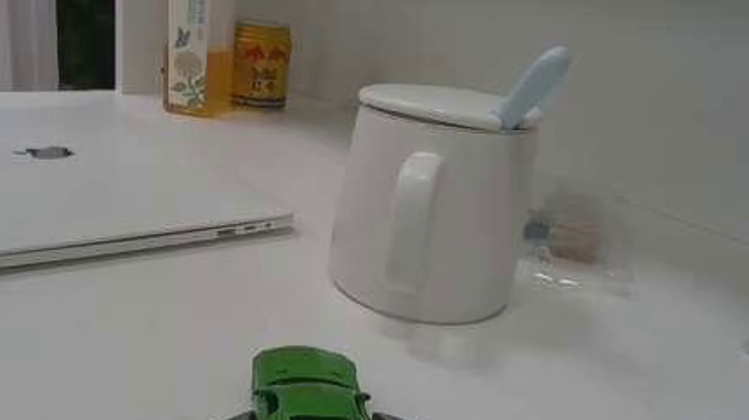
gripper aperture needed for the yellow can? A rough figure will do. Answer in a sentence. The span of the yellow can from edge to edge is 5 centimetres.
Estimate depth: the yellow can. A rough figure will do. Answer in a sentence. The distance from the camera to the yellow can comes out to 69 centimetres.
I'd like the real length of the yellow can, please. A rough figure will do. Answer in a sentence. Measured end to end, the yellow can is approximately 8 centimetres.
